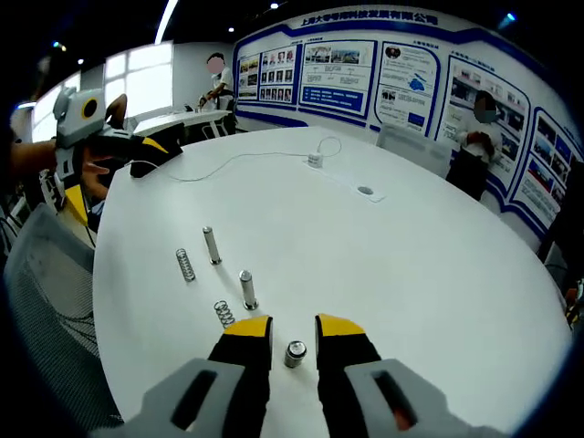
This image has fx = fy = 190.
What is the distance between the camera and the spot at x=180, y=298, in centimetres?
19.3 cm
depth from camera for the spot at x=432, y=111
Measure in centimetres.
129.2 cm
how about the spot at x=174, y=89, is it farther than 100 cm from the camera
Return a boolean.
True
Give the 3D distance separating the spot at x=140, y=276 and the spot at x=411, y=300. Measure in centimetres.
38.4 cm
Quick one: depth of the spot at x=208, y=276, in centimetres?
22.5 cm
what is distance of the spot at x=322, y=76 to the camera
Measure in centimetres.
200.8 cm
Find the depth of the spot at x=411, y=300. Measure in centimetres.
21.7 cm
